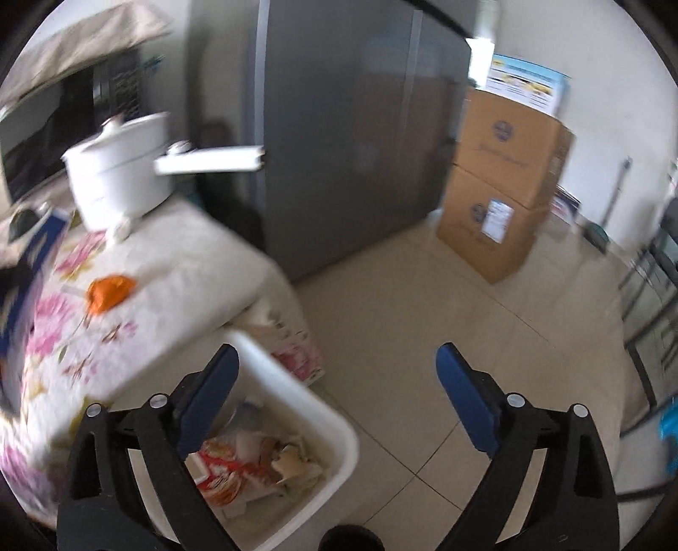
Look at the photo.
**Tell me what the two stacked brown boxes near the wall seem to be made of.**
They seem to be made of cardboard.

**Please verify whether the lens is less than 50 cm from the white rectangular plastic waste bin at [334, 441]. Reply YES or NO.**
YES

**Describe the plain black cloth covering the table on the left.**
The cloth on the table isn't plain black; it is whitish with a pink floral pattern.

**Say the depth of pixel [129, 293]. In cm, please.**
24.6

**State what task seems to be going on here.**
Putting trash into a bin

